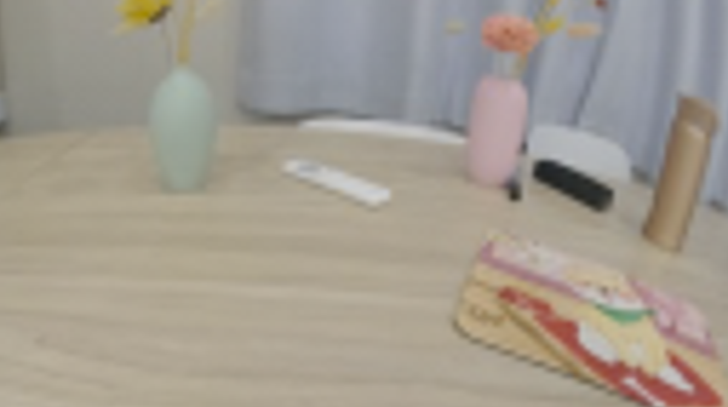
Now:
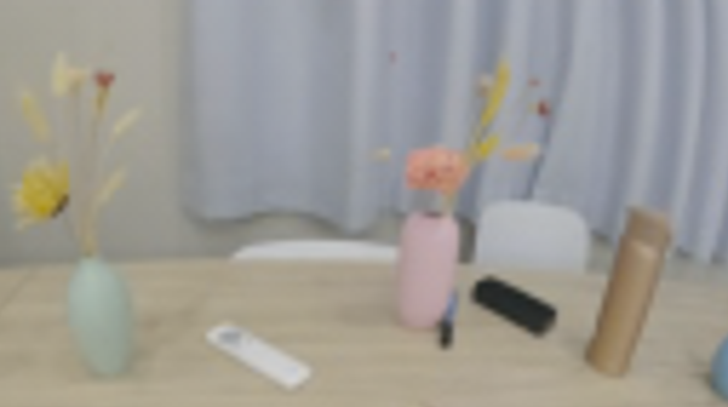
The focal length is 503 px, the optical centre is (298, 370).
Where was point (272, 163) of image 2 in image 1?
[331, 64]
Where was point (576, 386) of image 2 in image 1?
[638, 250]
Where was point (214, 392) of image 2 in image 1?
[295, 204]
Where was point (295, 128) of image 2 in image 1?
[355, 33]
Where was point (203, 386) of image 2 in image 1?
[283, 200]
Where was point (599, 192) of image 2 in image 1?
[641, 130]
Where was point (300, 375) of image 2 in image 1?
[383, 196]
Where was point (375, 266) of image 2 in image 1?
[439, 144]
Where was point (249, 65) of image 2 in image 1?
out of view
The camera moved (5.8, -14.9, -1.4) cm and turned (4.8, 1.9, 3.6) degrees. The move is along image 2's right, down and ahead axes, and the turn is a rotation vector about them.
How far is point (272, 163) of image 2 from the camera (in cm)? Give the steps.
In image 1: (331, 64)
Lens distortion: too large to triangulate
Depth by eye ≈ 106.5 cm
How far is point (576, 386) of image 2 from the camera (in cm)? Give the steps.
In image 1: (638, 250)
Lens distortion: too large to triangulate
Depth by eye ≈ 53.7 cm
